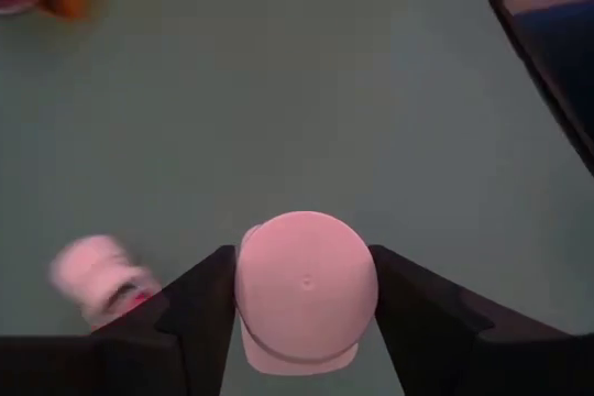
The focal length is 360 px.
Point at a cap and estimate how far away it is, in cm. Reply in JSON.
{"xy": [305, 271], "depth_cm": 9.5}
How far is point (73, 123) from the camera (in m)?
0.256
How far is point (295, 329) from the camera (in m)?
0.090
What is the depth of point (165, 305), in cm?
6.8
